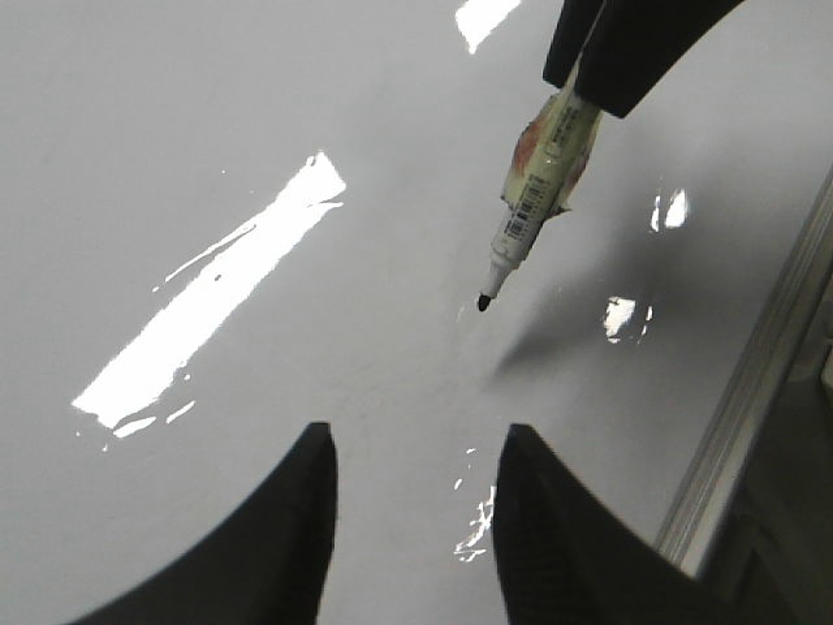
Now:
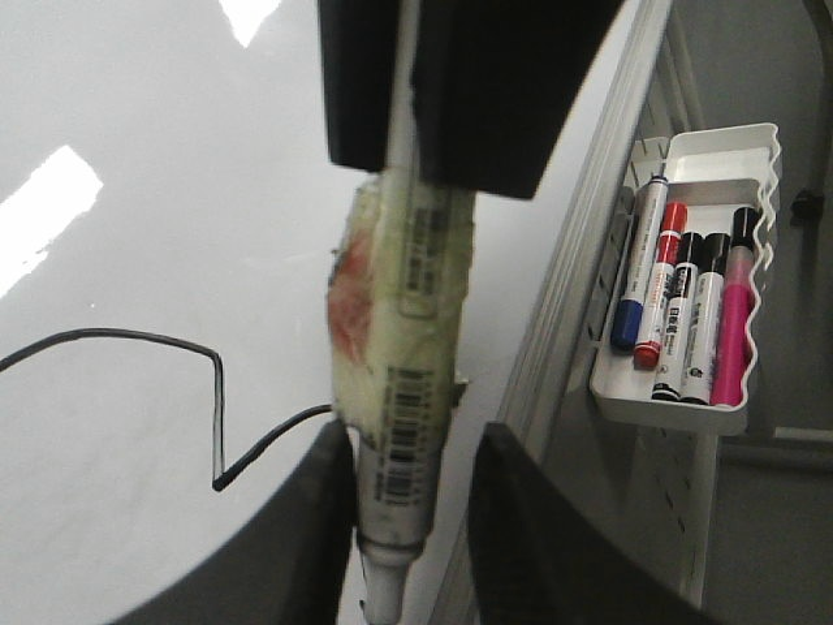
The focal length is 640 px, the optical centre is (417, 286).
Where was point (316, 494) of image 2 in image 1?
on the gripper
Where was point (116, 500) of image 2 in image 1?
[470, 380]
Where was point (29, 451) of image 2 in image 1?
[420, 342]
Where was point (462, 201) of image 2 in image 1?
moved
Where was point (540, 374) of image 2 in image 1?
[780, 338]
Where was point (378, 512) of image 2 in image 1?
moved
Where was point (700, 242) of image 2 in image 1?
out of view
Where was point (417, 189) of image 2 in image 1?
moved
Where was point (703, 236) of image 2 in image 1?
out of view
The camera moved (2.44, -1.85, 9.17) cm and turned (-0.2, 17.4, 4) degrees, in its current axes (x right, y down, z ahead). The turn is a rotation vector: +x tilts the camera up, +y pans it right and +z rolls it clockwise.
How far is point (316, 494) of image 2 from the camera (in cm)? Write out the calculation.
Match in image 1: it moves with the camera, so can't triangulate
Depth: about 8.5 cm
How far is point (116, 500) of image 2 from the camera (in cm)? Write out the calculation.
Match in image 1: (470, 380)
Lens distortion: small
Without the rotation = (470, 380) rotated by (0.2, -17.4, -4) degrees = (280, 382)
Disparity in x = 280 - 116 = 164 px
Pixels from centre = 280 - 417 = -137 px
Depth = (focal length * move right - pixels from centre * move ahead) / disparity = (640 * 2.44 - (-137) * 9.17) / 164 = (1561.6 - (-1256.29)) / 164 = 2817.89 / 164 = 17.2 cm
